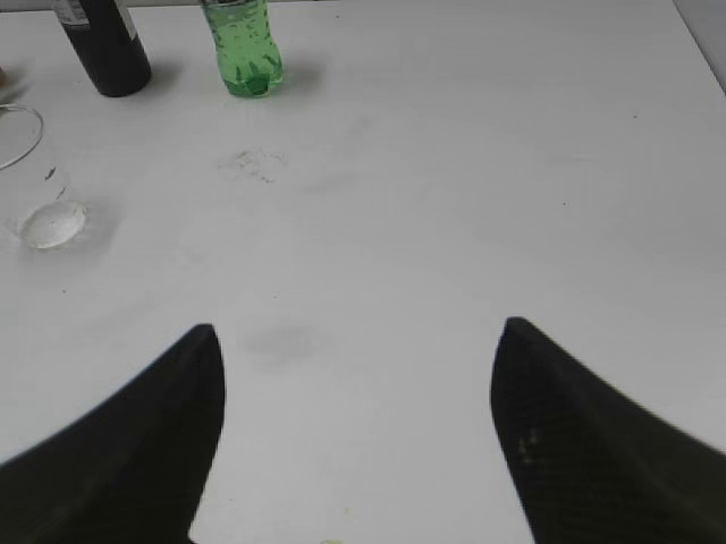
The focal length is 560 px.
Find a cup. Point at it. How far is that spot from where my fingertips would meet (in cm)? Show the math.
Where the fingertips would meet: pixel (360, 368), depth ≈ 12.1 cm
Cup: pixel (41, 212), depth ≈ 41.9 cm
Ahead = object depth - fingertip depth = 41.9 - 12.1 = 29.8 cm
Right of the fingertips ≈ -24.1 cm
Down from the fingertips ≈ -5.5 cm
Distance = √(ahead² + right² + down²) = √(29.8² + (-24.1)² + (-5.5)²) = 38.7 cm
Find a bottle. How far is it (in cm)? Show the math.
Location: (99, 28)
Edge pixels: (77, 54), (133, 26)
Span in the image = √((133 - 77)² + (54 - 26)²) = 63 px
Actual span ≈ 5.8 cm
Depth = focal length · actual span / span in the image = 560 · 5.8 / 63 = 51.6 cm
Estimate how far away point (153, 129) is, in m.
0.525
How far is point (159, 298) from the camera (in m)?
0.405
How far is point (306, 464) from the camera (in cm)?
32.5
